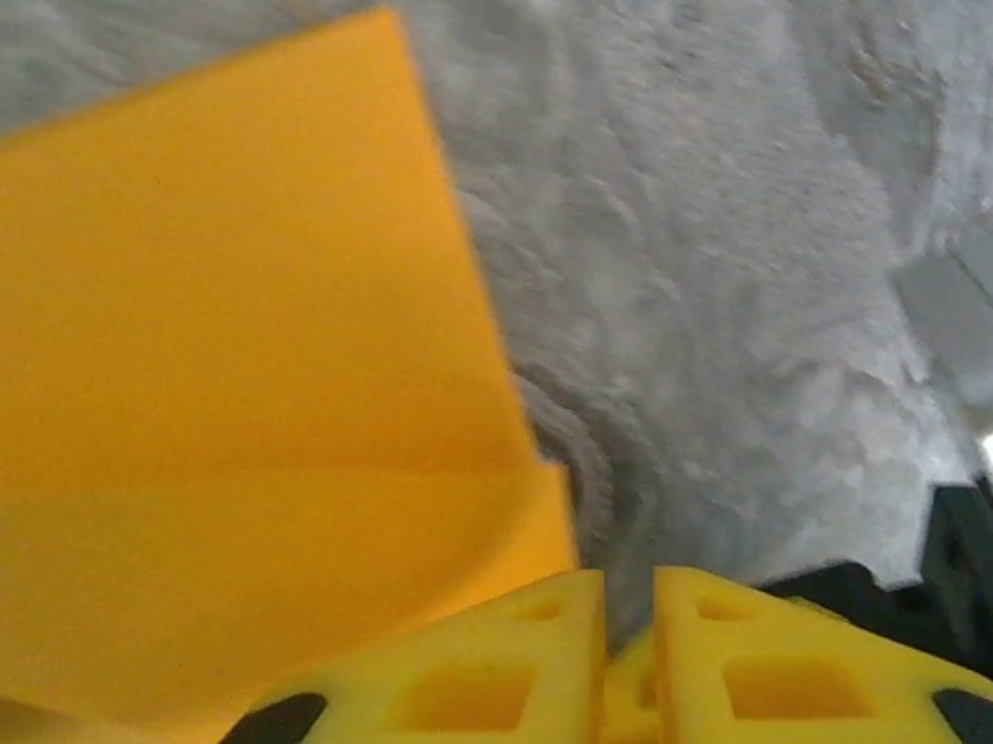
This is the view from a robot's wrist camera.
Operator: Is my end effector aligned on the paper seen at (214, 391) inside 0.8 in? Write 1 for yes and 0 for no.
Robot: 0
